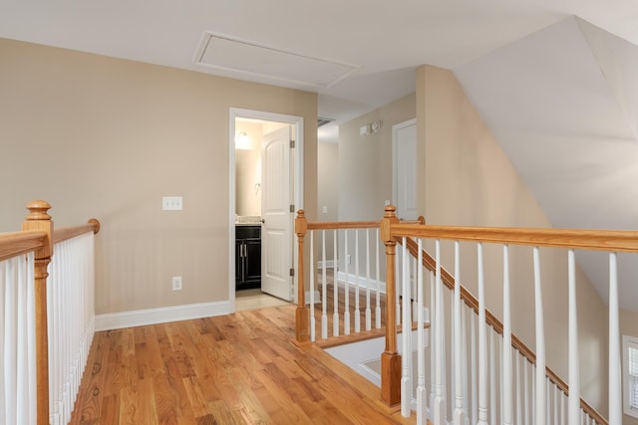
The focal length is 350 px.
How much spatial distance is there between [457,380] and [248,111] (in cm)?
309

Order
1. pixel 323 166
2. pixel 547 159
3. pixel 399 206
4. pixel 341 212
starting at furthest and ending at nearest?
pixel 323 166
pixel 341 212
pixel 399 206
pixel 547 159

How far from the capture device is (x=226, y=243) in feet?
11.6

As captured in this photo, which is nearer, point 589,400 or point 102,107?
point 102,107

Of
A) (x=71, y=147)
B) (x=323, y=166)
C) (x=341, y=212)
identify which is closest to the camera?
(x=71, y=147)

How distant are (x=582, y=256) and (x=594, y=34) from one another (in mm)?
2832

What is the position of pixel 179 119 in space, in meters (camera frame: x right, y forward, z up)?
(-1.32, 3.36, 0.88)

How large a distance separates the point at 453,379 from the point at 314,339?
101cm

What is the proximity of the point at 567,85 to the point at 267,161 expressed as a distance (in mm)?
3132

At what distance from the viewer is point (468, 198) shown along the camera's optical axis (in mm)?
3633

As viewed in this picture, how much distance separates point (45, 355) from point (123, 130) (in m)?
2.45

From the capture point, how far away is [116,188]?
122 inches

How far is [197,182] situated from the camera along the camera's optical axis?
343 centimetres

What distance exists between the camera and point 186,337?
284cm

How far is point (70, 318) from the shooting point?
1815 mm

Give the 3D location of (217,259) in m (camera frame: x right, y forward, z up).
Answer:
(-1.00, 3.51, -0.46)

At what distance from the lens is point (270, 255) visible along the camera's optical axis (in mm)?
4336

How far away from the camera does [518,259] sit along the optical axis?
4.10 metres

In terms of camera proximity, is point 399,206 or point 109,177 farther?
point 399,206

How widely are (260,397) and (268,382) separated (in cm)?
17

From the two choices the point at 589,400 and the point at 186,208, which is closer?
the point at 186,208

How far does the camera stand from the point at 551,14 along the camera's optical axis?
2480 millimetres

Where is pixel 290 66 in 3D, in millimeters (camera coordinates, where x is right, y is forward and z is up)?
(-266, 3309, 1371)
